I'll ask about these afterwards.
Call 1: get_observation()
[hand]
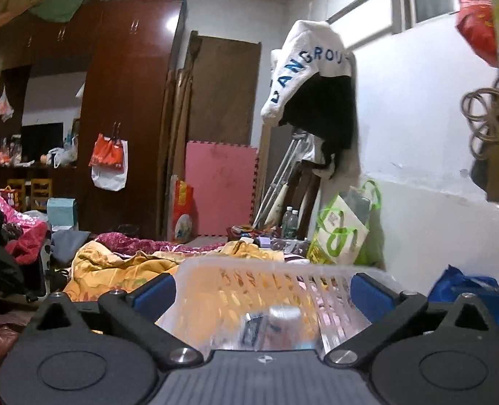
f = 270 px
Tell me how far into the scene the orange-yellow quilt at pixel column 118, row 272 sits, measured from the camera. The orange-yellow quilt at pixel column 118, row 272 has a depth from the camera of 92.5cm.
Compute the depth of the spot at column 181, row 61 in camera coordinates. The spot at column 181, row 61 is at a depth of 244.2cm.
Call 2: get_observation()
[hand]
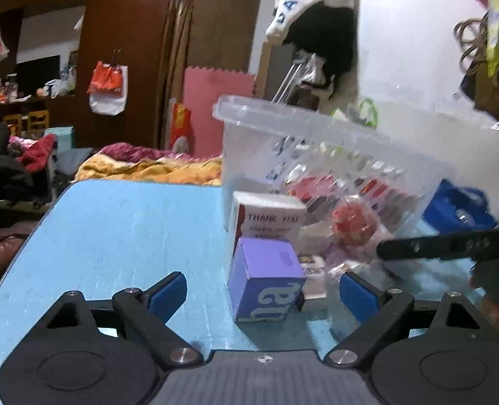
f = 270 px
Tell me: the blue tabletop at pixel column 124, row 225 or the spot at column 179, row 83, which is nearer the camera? When the blue tabletop at pixel column 124, row 225 and the spot at column 179, row 83 are compared by distance to the camera, the closer is the blue tabletop at pixel column 124, row 225.
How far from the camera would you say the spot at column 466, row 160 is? The spot at column 466, row 160 sits 63.1cm from the camera.
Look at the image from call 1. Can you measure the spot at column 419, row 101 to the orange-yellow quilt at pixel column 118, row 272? Measured in 3D, the distance from the spot at column 419, row 101 to the orange-yellow quilt at pixel column 118, row 272 is 131.0cm.
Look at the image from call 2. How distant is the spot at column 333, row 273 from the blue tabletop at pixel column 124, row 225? The distance of the blue tabletop at pixel column 124, row 225 from the spot at column 333, row 273 is about 20.3cm.
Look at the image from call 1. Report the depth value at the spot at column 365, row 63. The photo places the spot at column 365, row 63 at a depth of 114.7cm.
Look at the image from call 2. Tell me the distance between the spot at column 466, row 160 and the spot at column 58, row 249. As the crow flies, the spot at column 466, row 160 to the spot at column 58, row 249 is 96.4cm.
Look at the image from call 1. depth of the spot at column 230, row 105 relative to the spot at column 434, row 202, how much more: The depth of the spot at column 230, row 105 minus the depth of the spot at column 434, row 202 comes out to 192.9cm.
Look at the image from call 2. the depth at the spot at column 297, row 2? The spot at column 297, row 2 appears at a camera distance of 95.1cm.
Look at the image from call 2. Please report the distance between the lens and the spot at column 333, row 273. From where the picture was taken, the spot at column 333, row 273 is about 21.0cm away.
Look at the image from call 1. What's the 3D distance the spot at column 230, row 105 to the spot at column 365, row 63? The 3D distance between the spot at column 230, row 105 and the spot at column 365, row 63 comes to 173.2cm.
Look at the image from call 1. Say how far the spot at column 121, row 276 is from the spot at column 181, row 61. The distance separating the spot at column 121, row 276 and the spot at column 181, row 61 is roughly 231.5cm.
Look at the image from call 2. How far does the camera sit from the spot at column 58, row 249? The spot at column 58, row 249 has a depth from the camera of 19.3cm.
